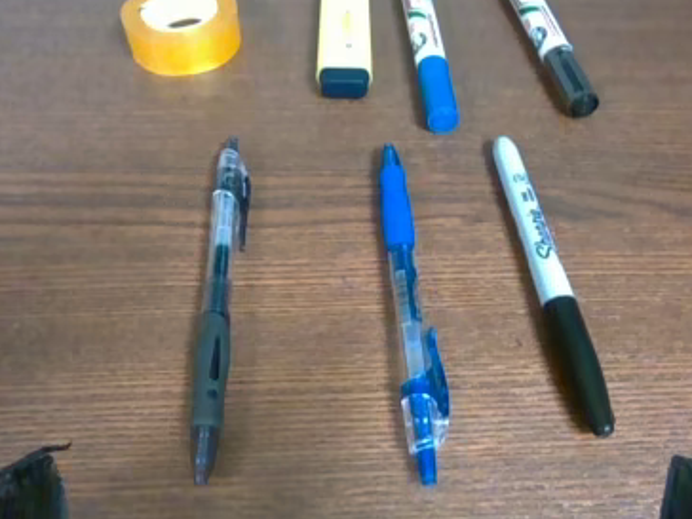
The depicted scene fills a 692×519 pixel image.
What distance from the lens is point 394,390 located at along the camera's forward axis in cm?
21.2

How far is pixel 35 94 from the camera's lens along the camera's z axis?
11.55 inches

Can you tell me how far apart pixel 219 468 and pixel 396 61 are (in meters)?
0.215

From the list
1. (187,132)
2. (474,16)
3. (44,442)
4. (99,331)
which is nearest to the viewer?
(44,442)

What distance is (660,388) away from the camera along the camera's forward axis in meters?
0.215

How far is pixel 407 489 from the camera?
0.633ft

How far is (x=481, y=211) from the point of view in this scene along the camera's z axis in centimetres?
25.9

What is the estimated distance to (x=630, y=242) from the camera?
0.252 meters

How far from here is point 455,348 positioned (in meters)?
0.222

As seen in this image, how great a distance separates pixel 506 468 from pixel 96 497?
0.129m

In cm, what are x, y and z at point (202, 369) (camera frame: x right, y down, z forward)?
(-4.8, 3.7, 20.9)

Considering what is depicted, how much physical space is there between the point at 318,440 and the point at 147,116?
171mm

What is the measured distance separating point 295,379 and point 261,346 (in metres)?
0.018

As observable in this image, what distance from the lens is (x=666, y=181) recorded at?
0.272 meters

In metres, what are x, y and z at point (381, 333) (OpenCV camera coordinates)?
(0.013, 0.027, 0.225)

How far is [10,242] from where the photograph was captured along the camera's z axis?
0.244 metres

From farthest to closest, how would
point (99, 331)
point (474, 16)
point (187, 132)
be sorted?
point (474, 16)
point (187, 132)
point (99, 331)

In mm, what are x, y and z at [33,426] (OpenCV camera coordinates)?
(-101, 54, 202)

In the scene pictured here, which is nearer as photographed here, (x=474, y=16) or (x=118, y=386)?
(x=118, y=386)

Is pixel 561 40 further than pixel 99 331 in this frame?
Yes

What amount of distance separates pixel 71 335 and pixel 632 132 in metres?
0.260

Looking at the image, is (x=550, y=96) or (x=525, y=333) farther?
(x=550, y=96)

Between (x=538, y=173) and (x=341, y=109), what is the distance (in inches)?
3.80
